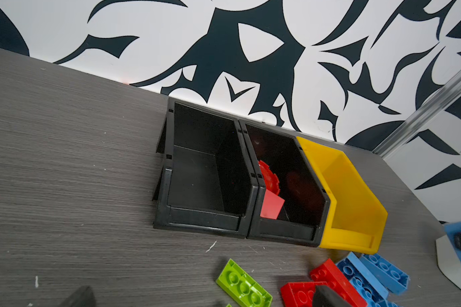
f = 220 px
Prompt: In image pixels, stepping by dx = x of the green lego at (236, 282) minus x of the studs-up blue brick at (394, 279) moves you which way, right or left?
Response: left

Prompt: To shift a zoomed-in viewing window from the green lego at (236, 282) over to the studs-up blue brick at (394, 279), would the window move right or left?
Response: right

